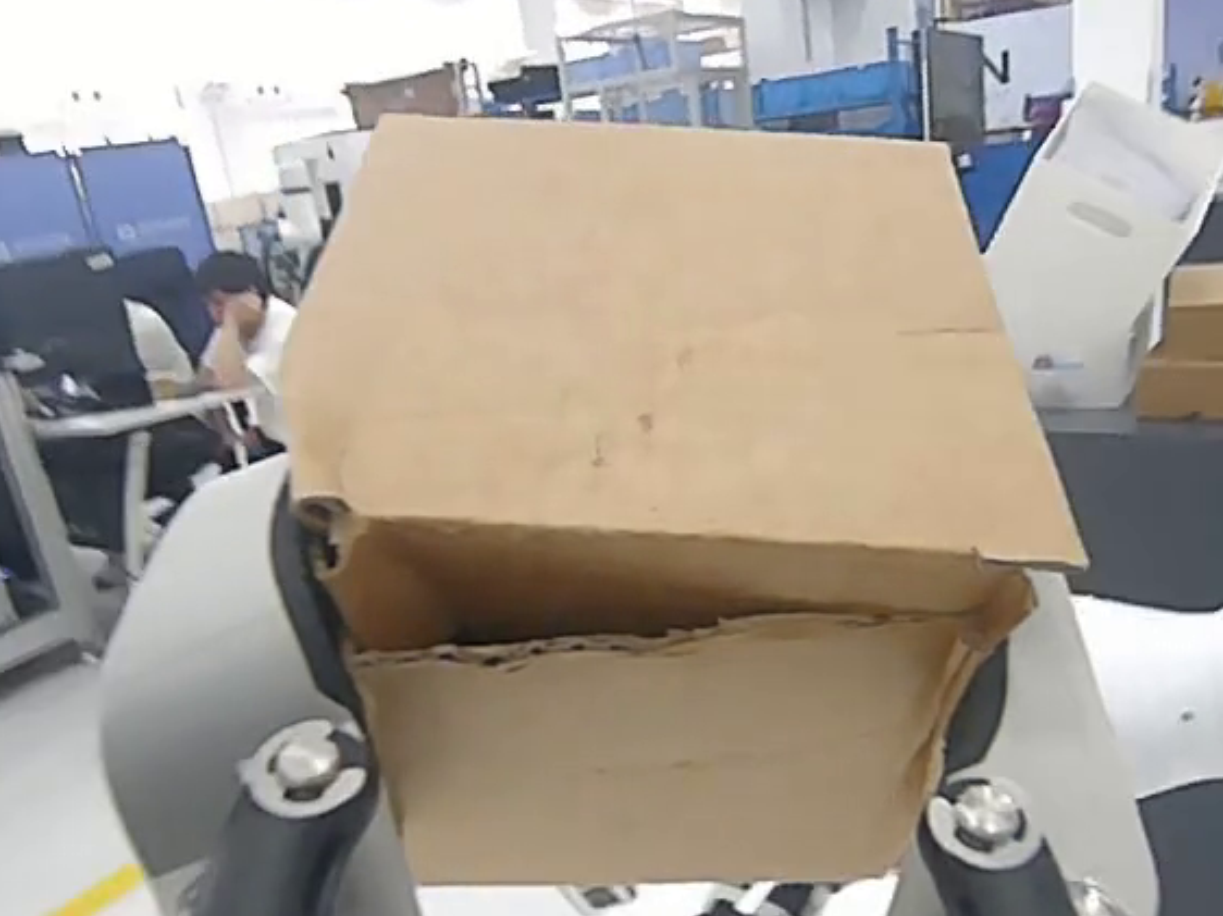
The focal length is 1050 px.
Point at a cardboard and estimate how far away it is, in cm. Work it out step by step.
Pixel: (677, 490)
Opposite edges: (299, 500), (1063, 500)
Apparent span = 1063 - 299 = 764 px
Real span ≈ 7.6 cm
Depth = focal length * real span / apparent span = 1050 * 7.6 / 764 = 10.4 cm
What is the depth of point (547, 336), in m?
0.12
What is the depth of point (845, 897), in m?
0.85
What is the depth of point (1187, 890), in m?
1.31
